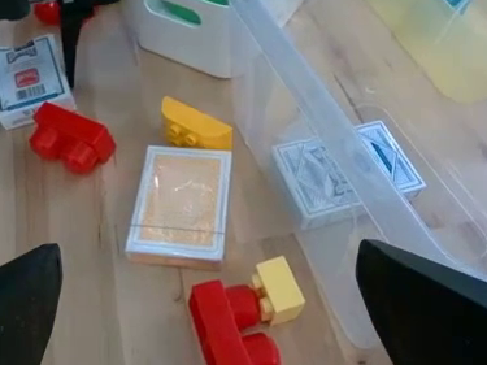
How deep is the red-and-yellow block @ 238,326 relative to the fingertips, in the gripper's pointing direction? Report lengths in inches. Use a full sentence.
The approach depth from the fingertips to the red-and-yellow block @ 238,326 is about 4.6 inches.
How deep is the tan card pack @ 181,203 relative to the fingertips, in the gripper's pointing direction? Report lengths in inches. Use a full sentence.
The approach depth from the fingertips to the tan card pack @ 181,203 is about 7.4 inches.
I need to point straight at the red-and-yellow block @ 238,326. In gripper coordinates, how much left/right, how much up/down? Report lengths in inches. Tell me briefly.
It's 1.0 inches to the right and 4.3 inches down.
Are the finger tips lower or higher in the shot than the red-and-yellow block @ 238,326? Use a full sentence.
The finger tips are higher in the shot.
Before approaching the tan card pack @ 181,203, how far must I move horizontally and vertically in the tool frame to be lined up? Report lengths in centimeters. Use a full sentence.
Move the gripper 1.1 centimeters to the left and 5.7 centimeters down.
